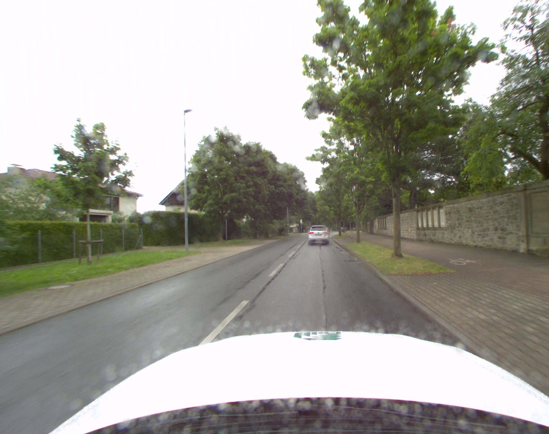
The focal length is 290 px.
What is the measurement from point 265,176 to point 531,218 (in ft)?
72.4

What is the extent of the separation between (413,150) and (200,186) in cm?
1879

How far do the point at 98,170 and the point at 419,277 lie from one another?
13.0 m

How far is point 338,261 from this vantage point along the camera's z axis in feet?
40.8

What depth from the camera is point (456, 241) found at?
14.1 m

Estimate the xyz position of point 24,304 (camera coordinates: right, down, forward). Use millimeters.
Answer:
(-4937, 1752, 6519)

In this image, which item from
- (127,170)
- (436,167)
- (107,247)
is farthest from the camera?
(436,167)

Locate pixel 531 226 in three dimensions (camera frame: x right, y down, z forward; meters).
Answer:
(8.90, 0.32, 8.83)

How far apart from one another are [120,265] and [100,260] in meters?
3.86

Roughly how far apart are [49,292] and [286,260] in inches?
312

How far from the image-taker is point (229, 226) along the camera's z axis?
39.3 metres

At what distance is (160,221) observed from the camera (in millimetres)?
25613

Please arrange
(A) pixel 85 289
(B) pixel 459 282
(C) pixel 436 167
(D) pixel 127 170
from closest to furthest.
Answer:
1. (B) pixel 459 282
2. (A) pixel 85 289
3. (D) pixel 127 170
4. (C) pixel 436 167

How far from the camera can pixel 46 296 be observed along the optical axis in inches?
282

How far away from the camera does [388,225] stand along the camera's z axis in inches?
1138

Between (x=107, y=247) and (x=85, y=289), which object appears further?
(x=107, y=247)

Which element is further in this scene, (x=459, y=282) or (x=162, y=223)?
(x=162, y=223)

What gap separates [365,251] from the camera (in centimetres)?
1493

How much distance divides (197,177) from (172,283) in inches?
673

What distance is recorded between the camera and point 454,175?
26.8m

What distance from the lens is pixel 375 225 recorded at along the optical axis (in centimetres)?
3564

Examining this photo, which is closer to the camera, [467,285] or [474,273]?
[467,285]

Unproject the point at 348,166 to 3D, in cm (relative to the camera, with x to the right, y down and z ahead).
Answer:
(524, -345, 1961)
